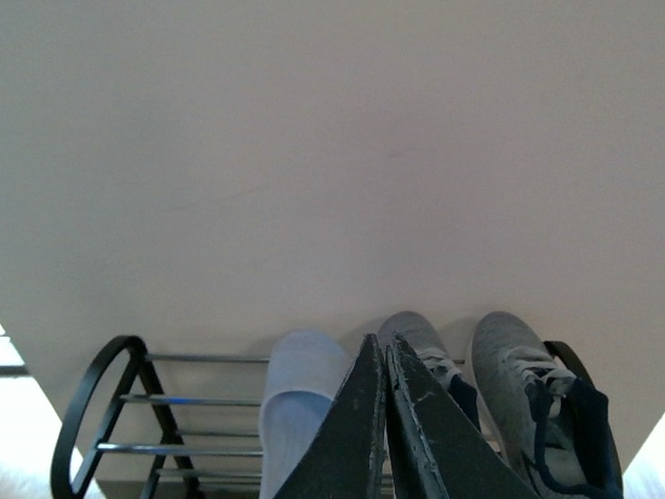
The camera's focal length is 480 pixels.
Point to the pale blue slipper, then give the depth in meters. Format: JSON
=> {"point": [301, 409], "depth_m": 0.49}
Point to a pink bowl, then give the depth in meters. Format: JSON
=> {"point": null, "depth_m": null}
